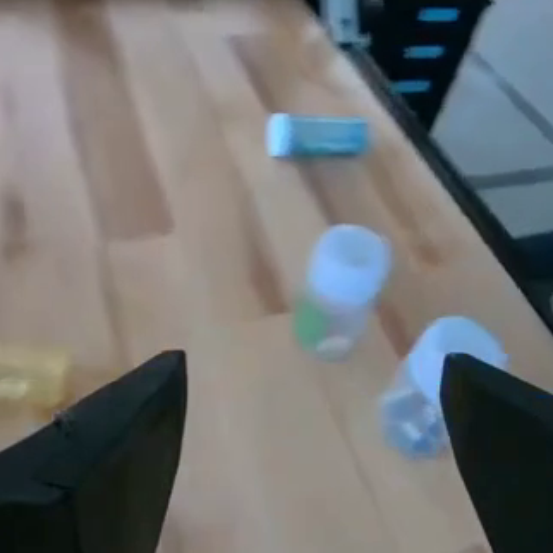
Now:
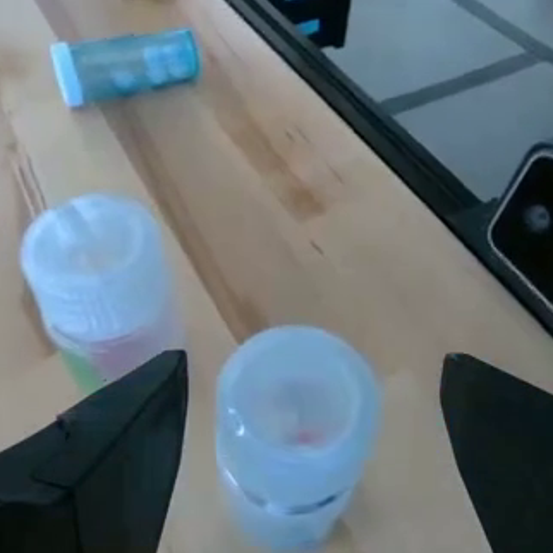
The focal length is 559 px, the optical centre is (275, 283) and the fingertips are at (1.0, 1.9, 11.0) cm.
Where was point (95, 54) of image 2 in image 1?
[300, 126]
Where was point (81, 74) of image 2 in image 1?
[290, 139]
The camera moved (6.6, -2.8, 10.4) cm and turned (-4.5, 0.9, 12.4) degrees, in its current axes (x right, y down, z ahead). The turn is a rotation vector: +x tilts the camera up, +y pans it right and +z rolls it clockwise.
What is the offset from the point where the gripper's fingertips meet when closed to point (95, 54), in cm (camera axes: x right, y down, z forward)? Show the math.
Same point in image 1: (300, 126)
Lens distortion: small
Without the rotation = (300, 126) rotated by (4.5, -0.9, -12.4) degrees = (252, 77)
Shift in x = 252 - 95 = 157 px
Pixels from centre = 252 - 275 = -23 px
Depth = (focal length * move right - pixels from centre * move ahead) / shift = (559 * 6.6 - (-23) * 10.4) / 157 = (3689.4 - (-239.2)) / 157 = 3928.6 / 157 = 25.0 cm
Right of the camera = (x - centre x) * depth / focal length = (95 - 275) * 25.0 / 559 = -8.1 cm
Down from the camera = (y - centre y) * depth / focal length = (54 - 283) * 25.0 / 559 = -10.2 cm
Offset = (right, down, depth) - fingertips = (-8.1, -10.2, 25.0) - (1.0, 1.9, 11.0) = (-9.1, -12.1, 14.0) cm
Is that point where the fingertips would close? no
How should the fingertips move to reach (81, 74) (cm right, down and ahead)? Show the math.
Same point in image 1: (290, 139)
Lens distortion: small
Without the rotation = (290, 139) rotated by (4.5, -0.9, -12.4) degrees = (245, 93)
Shift in x = 245 - 81 = 164 px
Pixels from centre = 245 - 275 = -30 px
Depth = (focal length * move right - pixels from centre * move ahead) / shift = (559 * 6.6 - (-30) * 10.4) / 164 = (3689.4 - (-312)) / 164 = 4001.4 / 164 = 24.4 cm
Right of the camera = (x - centre x) * depth / focal length = (81 - 275) * 24.4 / 559 = -8.5 cm
Down from the camera = (y - centre y) * depth / focal length = (74 - 283) * 24.4 / 559 = -9.1 cm
Offset = (right, down, depth) - fingertips = (-8.5, -9.1, 24.4) - (1.0, 1.9, 11.0) = (-9.5, -11.0, 13.4) cm
Is that point where the fingertips would close? no
